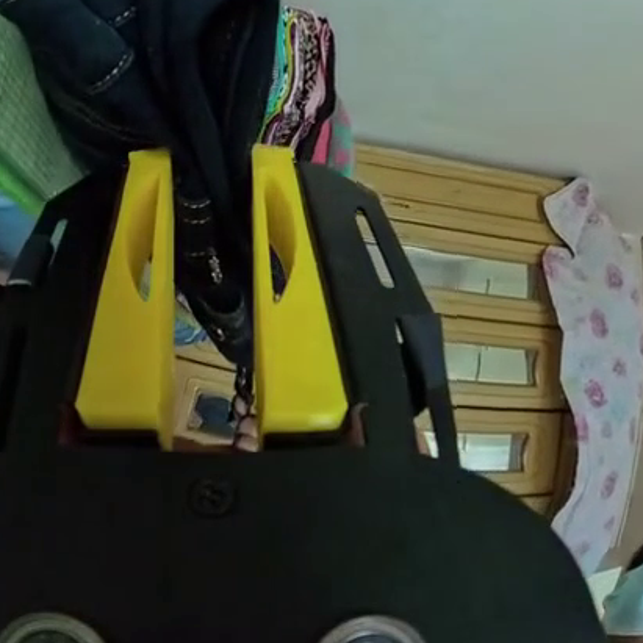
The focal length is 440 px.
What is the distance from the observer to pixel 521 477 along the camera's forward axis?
2.330 metres

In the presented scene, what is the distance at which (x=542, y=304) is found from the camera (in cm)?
247.8

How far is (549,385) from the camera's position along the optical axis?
7.907 feet

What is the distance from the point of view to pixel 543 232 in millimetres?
2517

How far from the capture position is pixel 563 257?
8.271 feet
